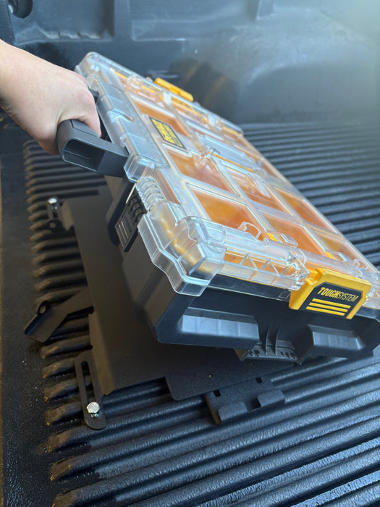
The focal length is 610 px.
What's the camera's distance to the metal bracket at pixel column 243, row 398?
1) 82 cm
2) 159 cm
1
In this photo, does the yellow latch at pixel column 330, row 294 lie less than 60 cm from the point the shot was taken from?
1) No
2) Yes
1
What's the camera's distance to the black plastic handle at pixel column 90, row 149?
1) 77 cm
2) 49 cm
1
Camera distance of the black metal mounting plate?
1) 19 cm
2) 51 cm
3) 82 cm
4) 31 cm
3
